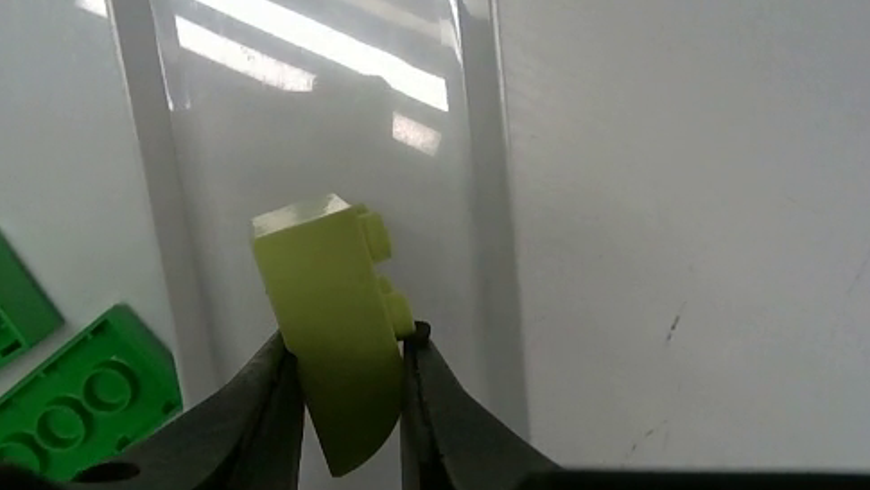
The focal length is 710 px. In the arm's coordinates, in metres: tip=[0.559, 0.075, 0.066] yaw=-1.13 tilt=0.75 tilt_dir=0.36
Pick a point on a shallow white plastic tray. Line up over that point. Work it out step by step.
Shallow white plastic tray: at (106, 70)
Where the gripper would land: (354, 343)
Offset right in the picture ≈ -0.061 m
Offset up in the picture ≈ 0.061 m
Picture right, in the arm's axes = (cos(yaw), sin(yaw)) = (cos(-1.13), sin(-1.13)) = (0.427, -0.904)
Picture up, in the arm's axes = (-sin(yaw), cos(yaw)) = (0.904, 0.427)
Move = offset right × picture right + offset up × picture up = -0.061 × (0.427, -0.904) + 0.061 × (0.904, 0.427) = (0.029, 0.081) m
Goal = tip + move = (0.559, 0.075) + (0.029, 0.081) = (0.588, 0.156) m
Length of the move = √(0.029² + 0.081²) = 0.086 m
Lined up already (within 0.02 m)? 0.086 ≥ 0.02, so no
